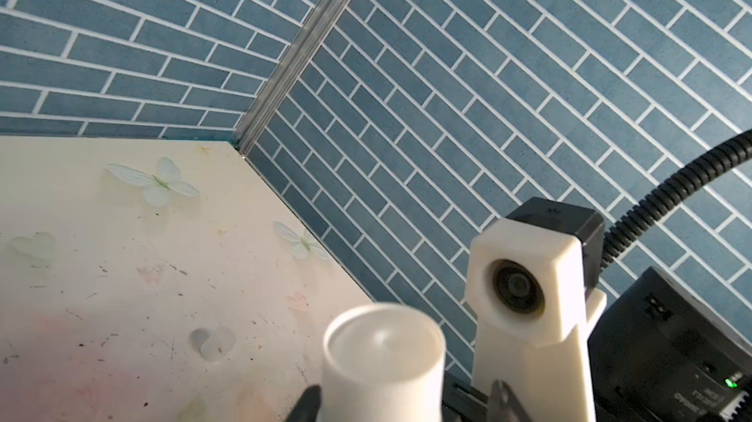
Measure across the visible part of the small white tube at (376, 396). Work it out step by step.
Actual size ≈ 2.3 cm
Endpoints: (322, 394), (440, 399)
Size in the image = sqrt((440 - 322)^2 + (399 - 394)^2) = 118 px
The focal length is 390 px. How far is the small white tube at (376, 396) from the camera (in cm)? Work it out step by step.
Distance = focal length * actual size / size in the image = 390 * 2.3 / 118 = 7.6 cm
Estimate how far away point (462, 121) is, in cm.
69.3
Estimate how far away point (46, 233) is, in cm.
38.7
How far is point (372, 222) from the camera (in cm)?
75.6
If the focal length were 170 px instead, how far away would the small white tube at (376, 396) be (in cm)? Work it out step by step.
Distance = focal length * actual size / size in the image = 170 * 2.3 / 118 = 3.3 cm
